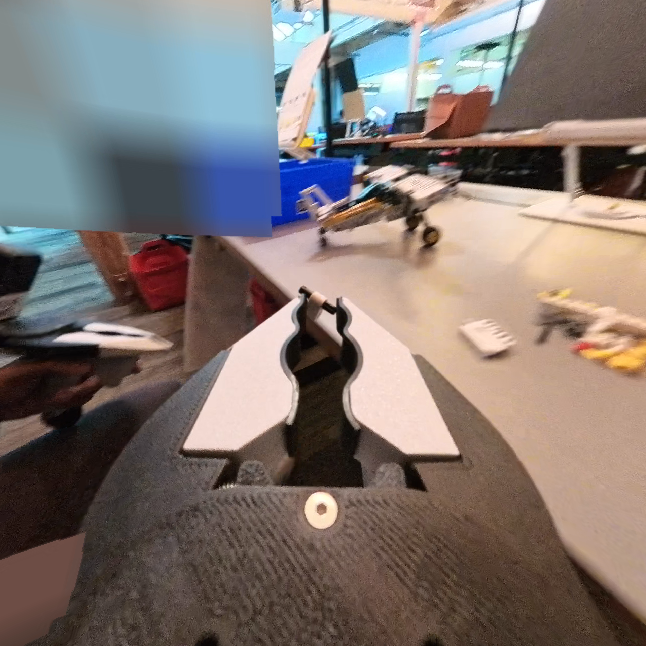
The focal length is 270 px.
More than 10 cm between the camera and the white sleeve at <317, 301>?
Yes.

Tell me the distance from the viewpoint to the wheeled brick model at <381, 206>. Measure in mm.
426 mm.

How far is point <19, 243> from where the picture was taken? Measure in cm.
318.1 cm.

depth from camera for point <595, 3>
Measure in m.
0.424 m.

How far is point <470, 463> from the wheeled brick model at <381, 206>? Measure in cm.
42.7 cm.

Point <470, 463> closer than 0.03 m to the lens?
No.

